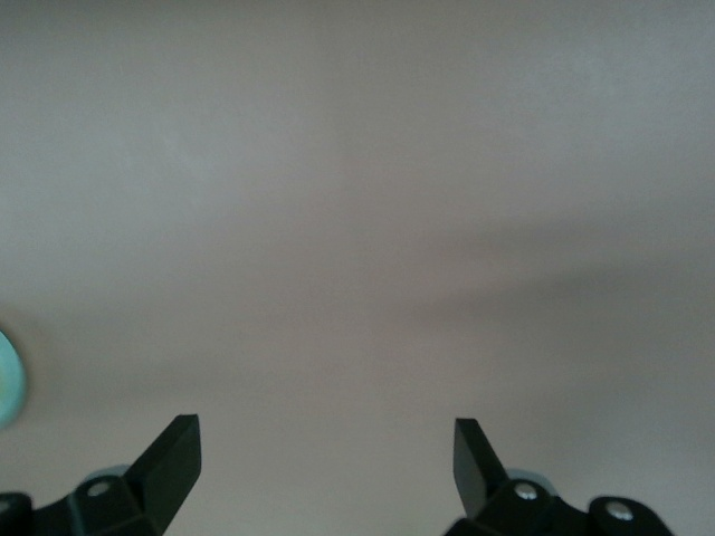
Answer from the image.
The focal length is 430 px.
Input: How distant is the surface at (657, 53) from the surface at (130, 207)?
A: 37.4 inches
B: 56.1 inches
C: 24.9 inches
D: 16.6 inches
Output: C
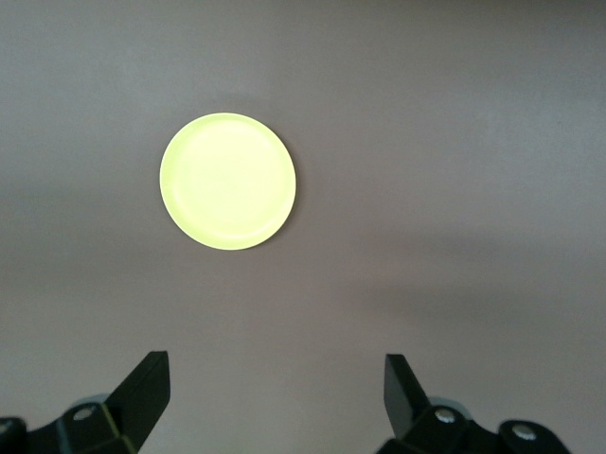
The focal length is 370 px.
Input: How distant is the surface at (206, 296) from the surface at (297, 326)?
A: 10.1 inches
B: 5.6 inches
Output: B
